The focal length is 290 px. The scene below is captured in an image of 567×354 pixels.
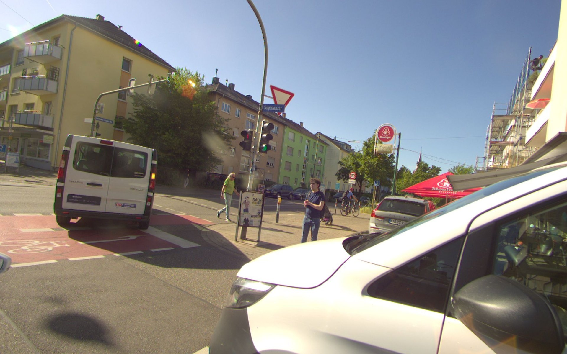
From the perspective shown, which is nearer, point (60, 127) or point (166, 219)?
point (166, 219)

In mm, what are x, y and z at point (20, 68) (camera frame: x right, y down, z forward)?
(-26365, -11179, 29120)

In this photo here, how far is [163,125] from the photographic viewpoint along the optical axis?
25.3 m

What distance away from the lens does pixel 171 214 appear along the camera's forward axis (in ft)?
33.9

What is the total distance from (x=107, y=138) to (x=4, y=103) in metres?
15.9

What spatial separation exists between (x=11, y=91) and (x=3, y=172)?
59.9ft

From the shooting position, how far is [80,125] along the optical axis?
25376 millimetres

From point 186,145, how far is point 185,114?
22.4ft

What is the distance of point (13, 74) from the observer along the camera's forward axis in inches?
1189

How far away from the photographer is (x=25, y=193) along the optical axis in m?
9.93

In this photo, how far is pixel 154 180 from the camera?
21.5ft

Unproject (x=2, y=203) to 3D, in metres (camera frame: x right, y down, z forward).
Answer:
(-7.49, 0.47, 7.72)

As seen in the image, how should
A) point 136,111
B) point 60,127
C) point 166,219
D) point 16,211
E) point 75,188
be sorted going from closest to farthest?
point 75,188, point 16,211, point 166,219, point 60,127, point 136,111

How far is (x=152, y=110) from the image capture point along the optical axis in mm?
25507

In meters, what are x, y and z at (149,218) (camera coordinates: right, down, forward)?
(-2.99, 0.71, 6.45)

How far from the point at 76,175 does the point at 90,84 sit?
82.5 feet

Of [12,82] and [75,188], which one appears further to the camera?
[12,82]

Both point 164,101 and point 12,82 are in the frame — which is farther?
point 12,82

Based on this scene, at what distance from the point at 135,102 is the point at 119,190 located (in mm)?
22895

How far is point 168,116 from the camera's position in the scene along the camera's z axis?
2550 cm

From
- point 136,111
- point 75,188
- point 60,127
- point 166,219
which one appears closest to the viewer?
point 75,188

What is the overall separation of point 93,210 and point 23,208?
311 centimetres

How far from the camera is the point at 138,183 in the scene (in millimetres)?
6383
